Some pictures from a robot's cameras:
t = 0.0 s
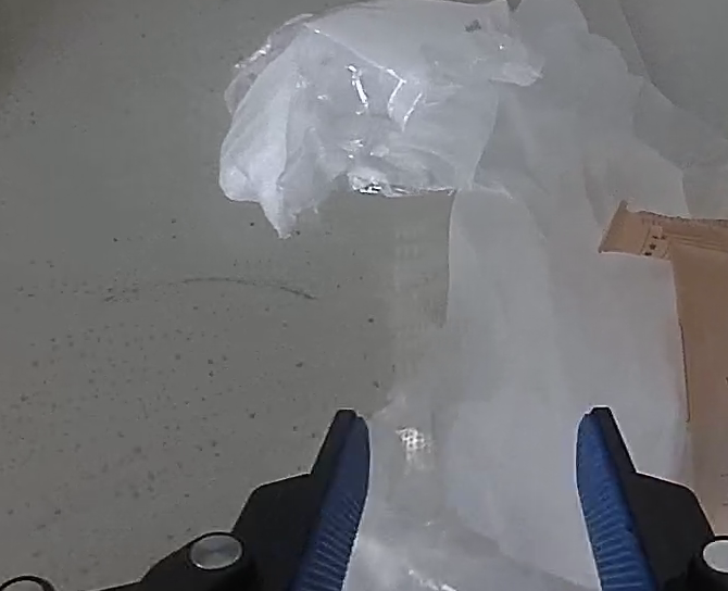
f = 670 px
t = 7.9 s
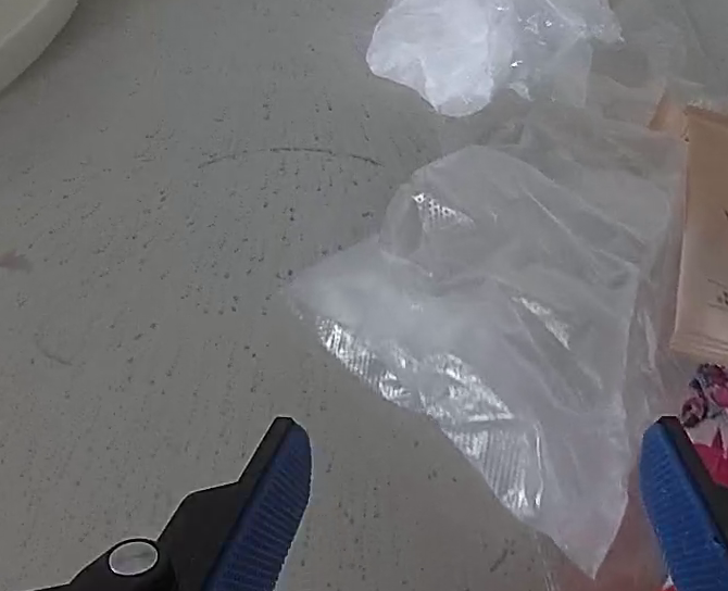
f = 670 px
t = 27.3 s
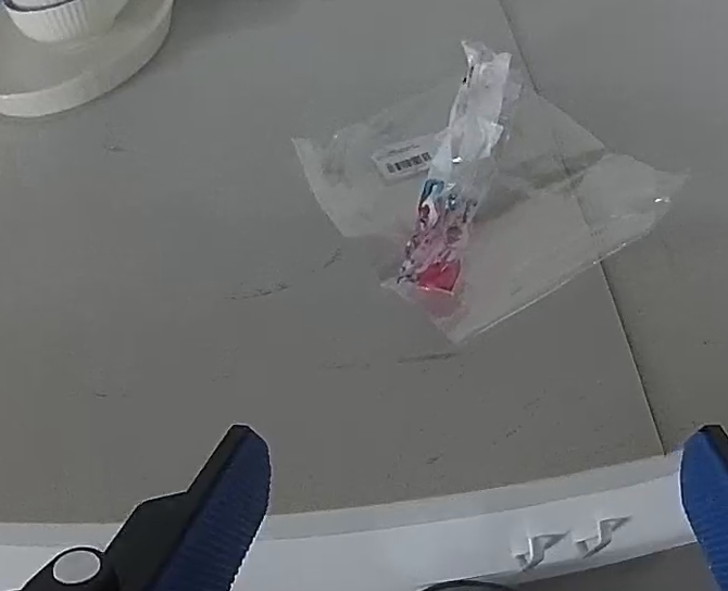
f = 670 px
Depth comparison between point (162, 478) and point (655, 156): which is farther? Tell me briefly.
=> My answer is point (655, 156).
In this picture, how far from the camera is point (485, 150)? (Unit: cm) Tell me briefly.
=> It's 41.9 cm away.
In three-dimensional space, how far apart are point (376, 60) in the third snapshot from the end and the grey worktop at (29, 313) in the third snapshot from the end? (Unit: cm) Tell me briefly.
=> 11.8 cm or so.
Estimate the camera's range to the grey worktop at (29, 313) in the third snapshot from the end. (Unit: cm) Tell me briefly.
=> 17.5 cm from the camera.
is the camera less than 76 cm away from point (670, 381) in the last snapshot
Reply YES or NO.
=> YES.
